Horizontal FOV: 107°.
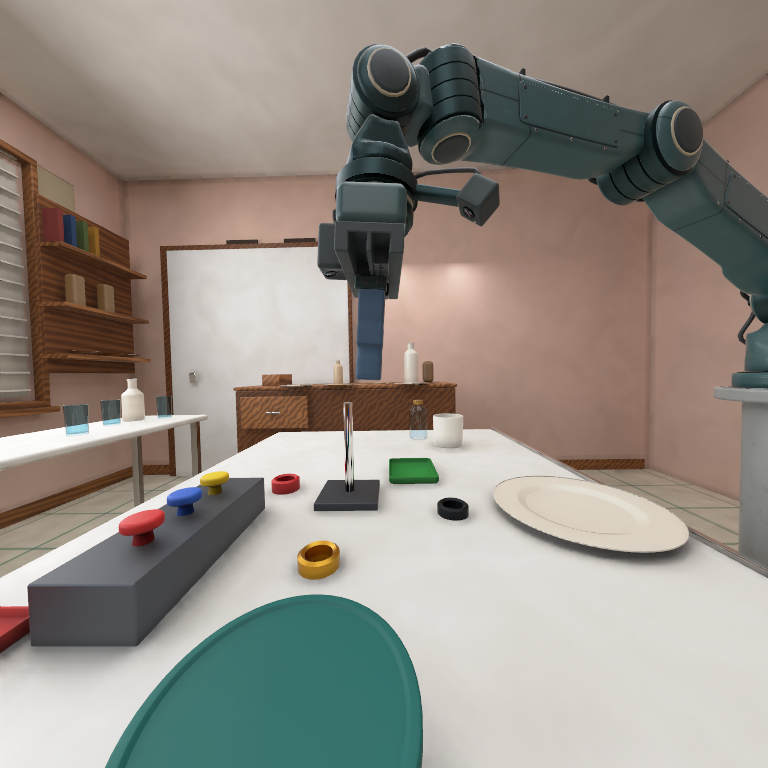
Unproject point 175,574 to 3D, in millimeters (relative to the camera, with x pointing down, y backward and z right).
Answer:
(183, -273, -201)

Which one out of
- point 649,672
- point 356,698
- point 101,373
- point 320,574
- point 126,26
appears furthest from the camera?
point 101,373

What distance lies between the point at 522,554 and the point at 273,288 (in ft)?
9.30

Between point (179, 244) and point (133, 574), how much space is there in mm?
3400

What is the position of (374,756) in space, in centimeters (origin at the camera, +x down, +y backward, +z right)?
(14.2, -10.8, -0.4)

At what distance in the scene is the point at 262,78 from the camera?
181.0 cm

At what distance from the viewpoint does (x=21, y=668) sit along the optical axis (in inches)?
8.51

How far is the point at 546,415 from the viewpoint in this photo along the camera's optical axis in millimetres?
2724

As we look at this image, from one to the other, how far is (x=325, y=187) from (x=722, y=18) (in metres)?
2.66

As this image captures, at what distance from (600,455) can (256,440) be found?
3096mm

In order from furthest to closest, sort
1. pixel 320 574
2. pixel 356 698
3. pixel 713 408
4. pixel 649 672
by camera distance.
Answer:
pixel 713 408
pixel 320 574
pixel 649 672
pixel 356 698

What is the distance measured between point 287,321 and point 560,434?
2818mm

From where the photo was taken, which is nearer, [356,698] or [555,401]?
[356,698]

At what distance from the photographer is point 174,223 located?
8.944 feet

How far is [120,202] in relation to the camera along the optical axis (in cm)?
269.6

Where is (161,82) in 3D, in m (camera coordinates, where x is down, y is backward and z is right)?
(-1.937, -1.823, -1.430)

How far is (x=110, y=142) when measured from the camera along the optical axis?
89.65 inches

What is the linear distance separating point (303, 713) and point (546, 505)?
446 mm

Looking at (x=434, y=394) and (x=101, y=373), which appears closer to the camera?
(x=434, y=394)

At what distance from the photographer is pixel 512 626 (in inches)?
9.62

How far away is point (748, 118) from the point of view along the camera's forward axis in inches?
76.02

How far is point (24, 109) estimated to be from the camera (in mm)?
1987

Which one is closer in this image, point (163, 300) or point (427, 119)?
point (427, 119)
